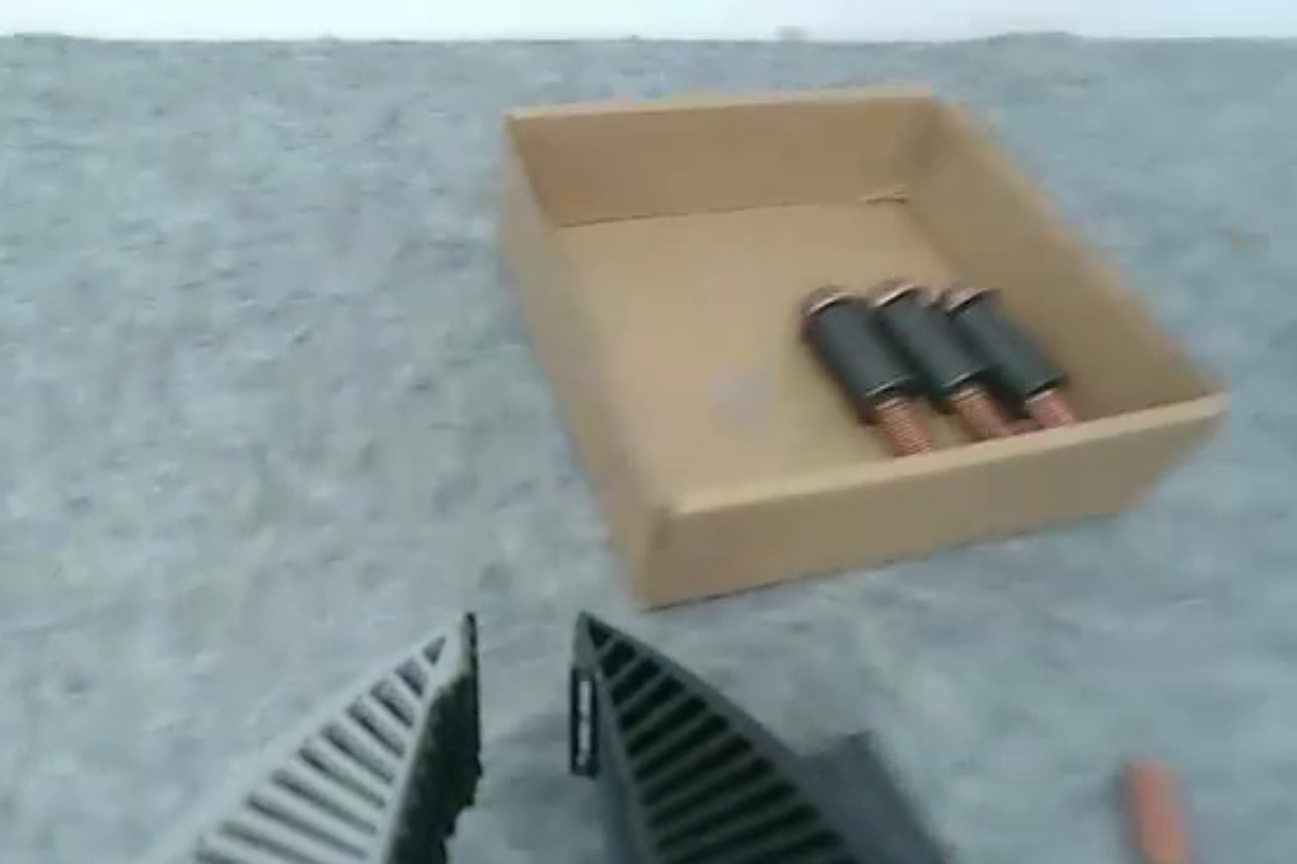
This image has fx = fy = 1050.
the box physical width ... 5.5 inches
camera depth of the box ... 10.7 inches
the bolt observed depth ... 7.8 inches
